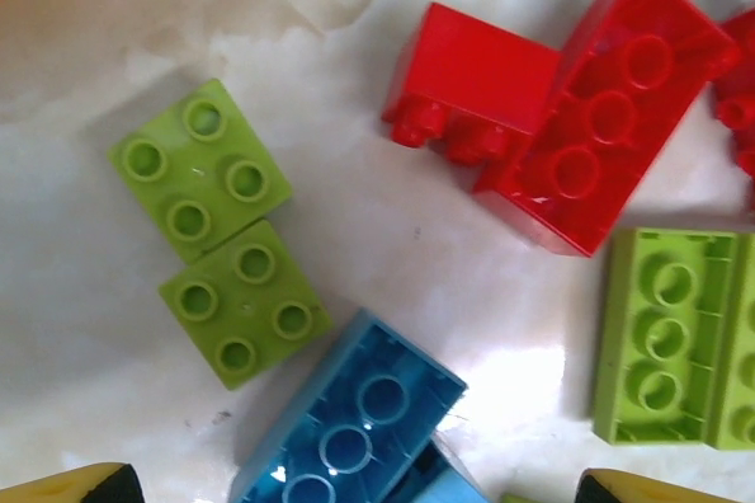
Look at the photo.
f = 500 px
> If I flick the small light green brick at pixel 669,276 sideways toward whichever left-or-right border of the image is farthest, does it go right or left?
left
> To set a cup down as far from the larger light green brick at pixel 739,413 as possible, which side of the image should it go on, left or right?
left
> Which side of centre, left or right, is the only one the small light green brick at pixel 669,276 is absent from?
left
